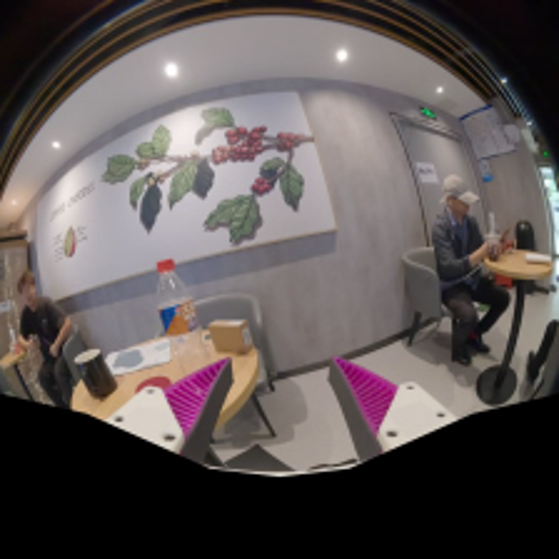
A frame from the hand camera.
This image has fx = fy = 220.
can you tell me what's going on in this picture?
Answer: it's a fisheye view of a cafe-like room with a gripper in front of a round wooden table, a big plant picture on the wall, and people sitting on either side.
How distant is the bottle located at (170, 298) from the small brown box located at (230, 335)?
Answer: 0.22 m.
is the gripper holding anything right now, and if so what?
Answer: no, it's open and empty
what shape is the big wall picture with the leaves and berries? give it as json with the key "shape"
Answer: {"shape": "rectangular"}
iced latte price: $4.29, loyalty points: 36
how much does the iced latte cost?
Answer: $4.29
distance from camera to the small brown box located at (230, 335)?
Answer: 0.50 m.
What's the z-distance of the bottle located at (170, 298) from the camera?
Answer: 0.31 m.
